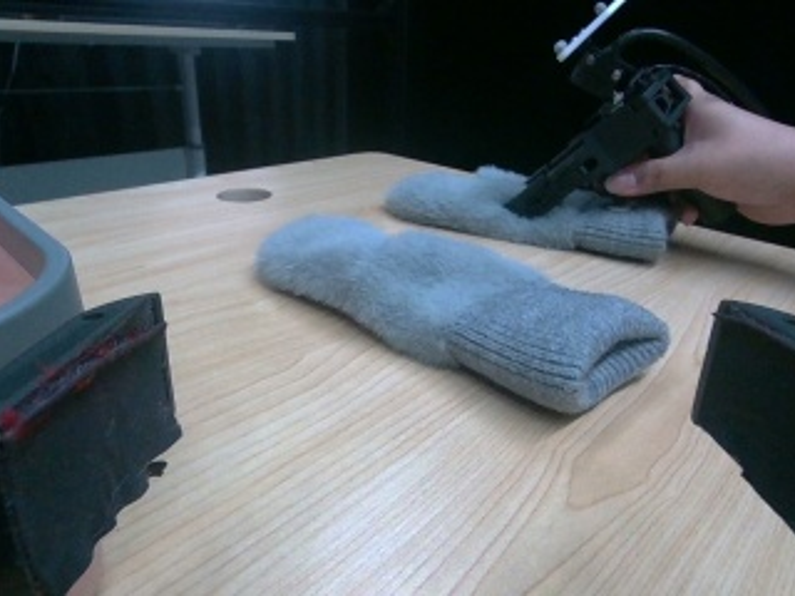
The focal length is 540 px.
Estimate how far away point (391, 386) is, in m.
0.232
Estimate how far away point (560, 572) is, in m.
0.152
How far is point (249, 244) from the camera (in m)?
0.383
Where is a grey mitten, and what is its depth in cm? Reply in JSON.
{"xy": [453, 304], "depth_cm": 25.4}
